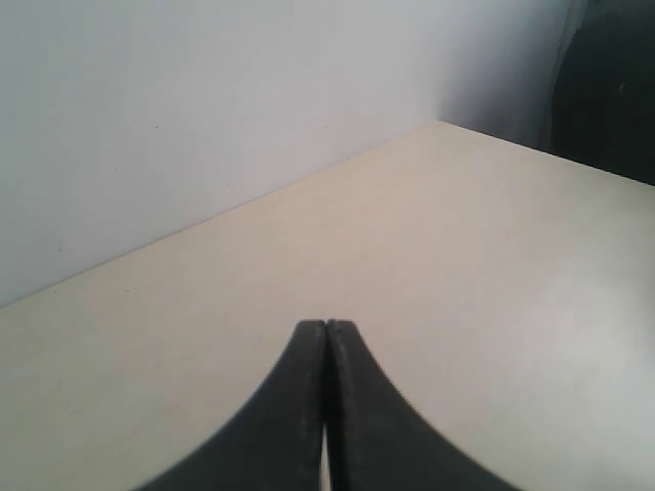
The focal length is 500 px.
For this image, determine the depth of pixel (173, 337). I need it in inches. 22.3 in
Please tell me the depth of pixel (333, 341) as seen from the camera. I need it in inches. 4.0 in
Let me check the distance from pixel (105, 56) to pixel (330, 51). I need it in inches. 14.1 in
